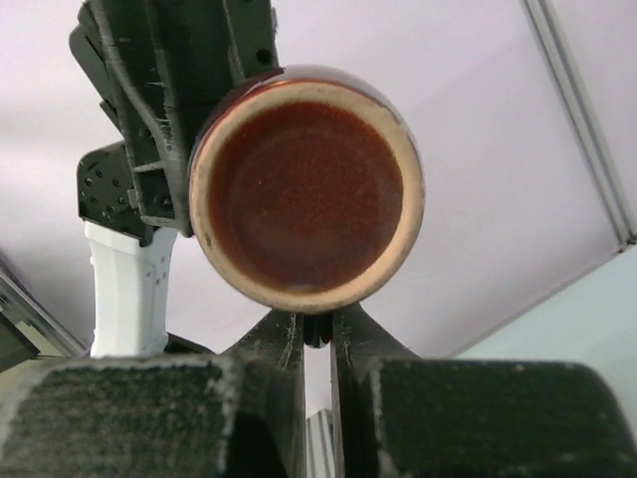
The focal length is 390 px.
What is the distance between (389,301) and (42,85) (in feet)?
2.312

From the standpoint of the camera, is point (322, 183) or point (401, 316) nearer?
point (322, 183)

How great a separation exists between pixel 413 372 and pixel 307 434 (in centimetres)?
3.8

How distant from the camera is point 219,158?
83 millimetres

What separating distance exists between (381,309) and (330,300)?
724 millimetres

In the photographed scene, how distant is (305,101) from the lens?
0.080m

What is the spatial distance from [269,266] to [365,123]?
3.9 centimetres

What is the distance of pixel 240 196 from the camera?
8.9cm

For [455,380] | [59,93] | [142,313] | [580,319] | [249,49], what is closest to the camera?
[455,380]

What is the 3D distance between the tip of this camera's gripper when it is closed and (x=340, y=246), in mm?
60

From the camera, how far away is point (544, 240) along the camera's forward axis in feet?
2.568

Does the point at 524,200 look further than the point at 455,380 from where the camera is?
Yes

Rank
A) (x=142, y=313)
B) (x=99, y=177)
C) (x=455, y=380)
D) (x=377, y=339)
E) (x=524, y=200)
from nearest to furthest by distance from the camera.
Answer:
1. (x=455, y=380)
2. (x=377, y=339)
3. (x=99, y=177)
4. (x=142, y=313)
5. (x=524, y=200)

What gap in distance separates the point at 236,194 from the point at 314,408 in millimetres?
53

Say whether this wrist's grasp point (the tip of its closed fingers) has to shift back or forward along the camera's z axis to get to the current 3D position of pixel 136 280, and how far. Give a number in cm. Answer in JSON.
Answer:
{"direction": "forward", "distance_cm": 18.0}

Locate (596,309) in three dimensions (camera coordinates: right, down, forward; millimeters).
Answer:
(475, 118, 667)

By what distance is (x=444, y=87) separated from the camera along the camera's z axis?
67.8cm

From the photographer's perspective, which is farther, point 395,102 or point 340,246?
point 395,102

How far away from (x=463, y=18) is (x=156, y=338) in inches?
26.44

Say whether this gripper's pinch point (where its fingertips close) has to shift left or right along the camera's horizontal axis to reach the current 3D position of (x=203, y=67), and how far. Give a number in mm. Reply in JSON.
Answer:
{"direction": "left", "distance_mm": 48}

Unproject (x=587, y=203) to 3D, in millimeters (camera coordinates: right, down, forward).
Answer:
(528, -75, 768)

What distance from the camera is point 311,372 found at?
7.5 centimetres

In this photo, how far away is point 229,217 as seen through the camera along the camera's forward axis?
0.090m

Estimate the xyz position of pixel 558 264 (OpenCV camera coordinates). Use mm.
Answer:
(490, 48, 801)

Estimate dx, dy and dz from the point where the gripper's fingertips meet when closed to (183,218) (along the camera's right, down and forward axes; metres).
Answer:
(-0.058, -0.026, 0.015)

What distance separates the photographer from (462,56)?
2.182 ft

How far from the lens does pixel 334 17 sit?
629mm
